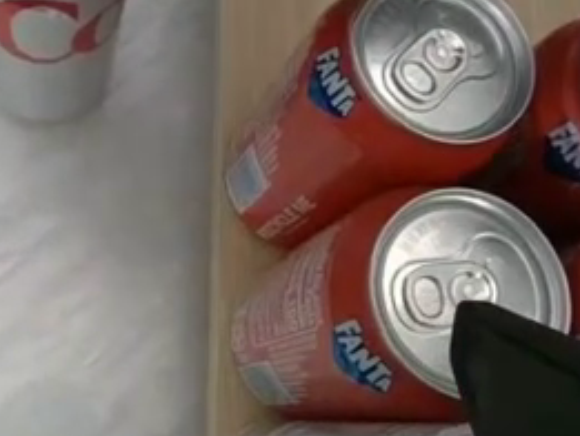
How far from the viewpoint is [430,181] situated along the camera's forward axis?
21.3cm

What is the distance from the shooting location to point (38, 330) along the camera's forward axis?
30.7 cm

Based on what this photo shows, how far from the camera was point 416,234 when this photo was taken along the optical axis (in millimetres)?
193

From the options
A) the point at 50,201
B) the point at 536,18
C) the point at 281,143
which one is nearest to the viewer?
the point at 281,143

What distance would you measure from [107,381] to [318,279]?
150mm

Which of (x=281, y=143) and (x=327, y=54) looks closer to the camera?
(x=327, y=54)

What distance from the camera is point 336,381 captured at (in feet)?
0.675

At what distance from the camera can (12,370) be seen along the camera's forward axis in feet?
0.980

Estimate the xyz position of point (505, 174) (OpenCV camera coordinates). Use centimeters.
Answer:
(6.6, -1.4, 24.5)

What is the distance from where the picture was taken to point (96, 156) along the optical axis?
33.6 cm

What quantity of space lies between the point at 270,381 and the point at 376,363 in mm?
78

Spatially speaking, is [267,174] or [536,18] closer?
[267,174]

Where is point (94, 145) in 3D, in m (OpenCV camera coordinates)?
(-0.094, -0.035, 0.336)

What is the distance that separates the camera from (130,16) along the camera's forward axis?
14.18 inches

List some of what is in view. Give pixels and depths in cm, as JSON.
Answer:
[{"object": "red Fanta cans", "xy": [403, 87], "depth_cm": 20.3}]

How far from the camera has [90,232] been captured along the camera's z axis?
326 millimetres

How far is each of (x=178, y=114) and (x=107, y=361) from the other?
4.95 inches

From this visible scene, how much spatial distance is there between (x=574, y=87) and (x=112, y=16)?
159mm
